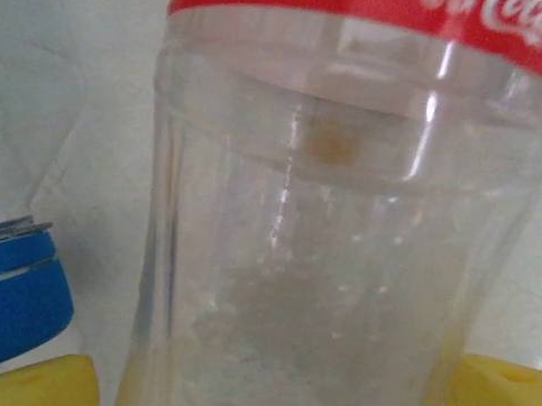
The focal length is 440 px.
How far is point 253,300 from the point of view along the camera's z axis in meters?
0.112

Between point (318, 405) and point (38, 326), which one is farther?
point (318, 405)

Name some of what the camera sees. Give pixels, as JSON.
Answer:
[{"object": "clear Coca-Cola bottle", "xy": [330, 278]}]

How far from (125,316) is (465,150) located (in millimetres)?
95

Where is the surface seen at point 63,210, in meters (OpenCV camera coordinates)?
(-0.054, 0.002, 0.113)

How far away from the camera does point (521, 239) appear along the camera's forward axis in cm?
10.2

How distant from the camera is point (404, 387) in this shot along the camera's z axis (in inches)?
4.41

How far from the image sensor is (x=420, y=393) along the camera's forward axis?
11.2cm

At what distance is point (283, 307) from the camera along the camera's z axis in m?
0.112

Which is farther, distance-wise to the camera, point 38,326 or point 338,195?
point 338,195

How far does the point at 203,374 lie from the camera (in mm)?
113

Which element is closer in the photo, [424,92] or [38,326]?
[38,326]

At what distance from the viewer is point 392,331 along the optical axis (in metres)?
0.110

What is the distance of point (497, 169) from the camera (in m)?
0.105

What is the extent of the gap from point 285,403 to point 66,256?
0.069m

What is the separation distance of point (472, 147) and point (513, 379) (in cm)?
5.4

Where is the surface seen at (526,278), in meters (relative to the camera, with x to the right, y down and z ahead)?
(0.060, 0.018, 0.102)

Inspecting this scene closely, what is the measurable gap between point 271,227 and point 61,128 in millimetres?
59
